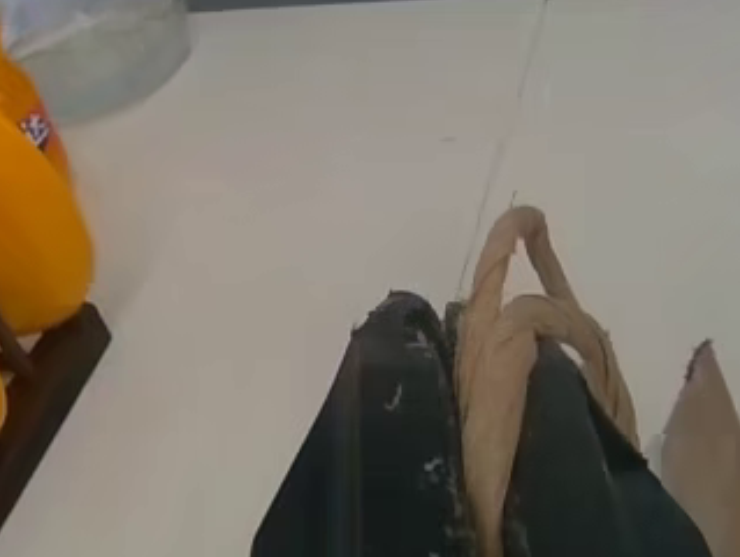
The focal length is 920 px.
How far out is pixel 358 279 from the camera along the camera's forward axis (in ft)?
1.41

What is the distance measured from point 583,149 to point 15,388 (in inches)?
11.57

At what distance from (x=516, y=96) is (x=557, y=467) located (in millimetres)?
475

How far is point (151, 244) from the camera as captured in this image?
48.1 cm

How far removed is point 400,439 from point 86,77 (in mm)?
584

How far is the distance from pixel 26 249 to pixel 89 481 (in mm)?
96

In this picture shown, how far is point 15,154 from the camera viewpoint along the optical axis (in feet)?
1.06

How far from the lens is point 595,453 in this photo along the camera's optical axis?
0.225 feet

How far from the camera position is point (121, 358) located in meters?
0.42

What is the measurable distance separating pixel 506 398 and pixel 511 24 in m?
0.55

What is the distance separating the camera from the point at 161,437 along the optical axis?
1.247 ft

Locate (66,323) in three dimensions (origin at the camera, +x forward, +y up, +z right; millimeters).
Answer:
(414, -20, -137)

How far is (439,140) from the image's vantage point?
0.50 metres

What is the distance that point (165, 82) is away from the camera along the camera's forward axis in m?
0.63

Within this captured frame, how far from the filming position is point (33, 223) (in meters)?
0.34

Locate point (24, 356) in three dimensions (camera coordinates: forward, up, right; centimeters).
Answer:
(39.2, -3.3, -14.7)

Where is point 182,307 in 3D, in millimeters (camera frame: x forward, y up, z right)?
(439, -14, -89)
